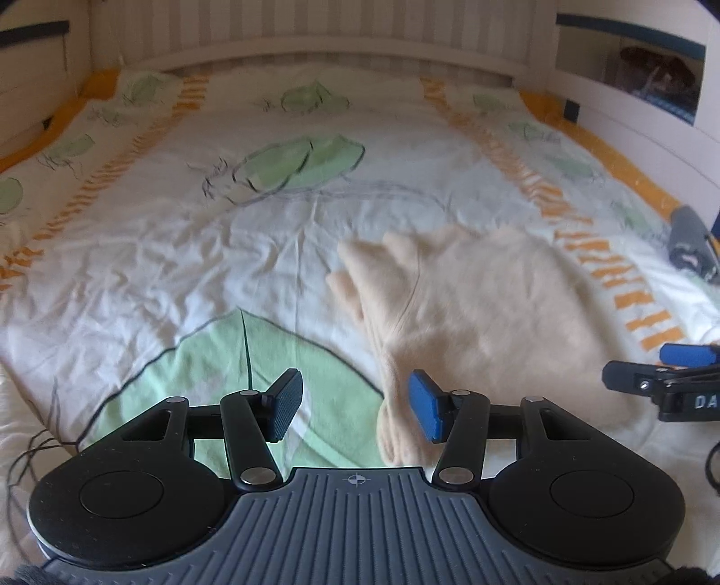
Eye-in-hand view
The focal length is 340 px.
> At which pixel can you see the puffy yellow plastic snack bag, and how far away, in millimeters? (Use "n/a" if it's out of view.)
n/a
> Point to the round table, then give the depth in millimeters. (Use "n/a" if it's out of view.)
n/a
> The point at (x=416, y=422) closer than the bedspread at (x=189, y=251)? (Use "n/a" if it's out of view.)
yes
